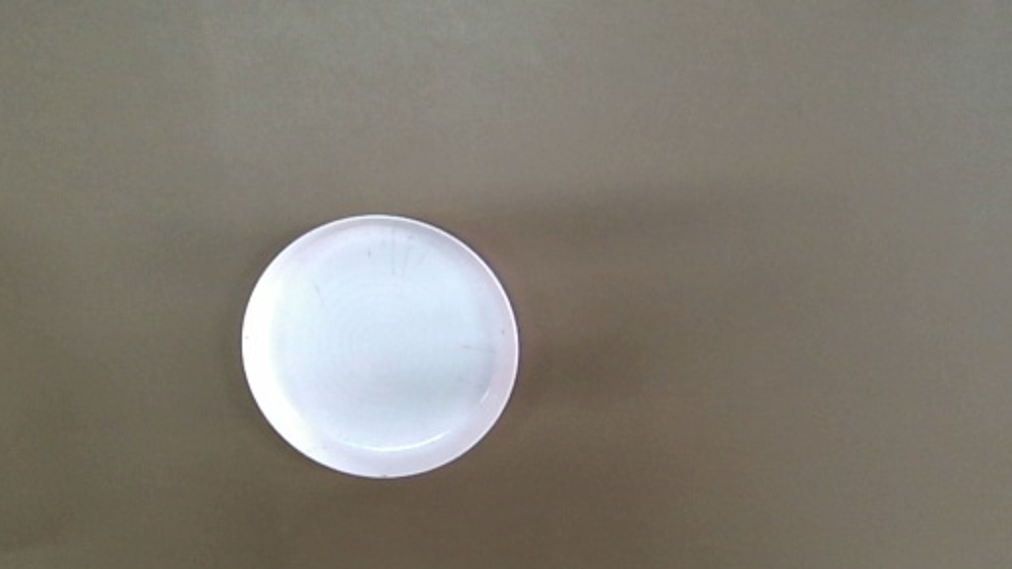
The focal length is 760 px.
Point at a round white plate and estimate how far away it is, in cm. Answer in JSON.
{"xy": [380, 329], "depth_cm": 52.6}
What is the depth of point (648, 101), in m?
0.488
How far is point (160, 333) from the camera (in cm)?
52.1
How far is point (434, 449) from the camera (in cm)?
54.9
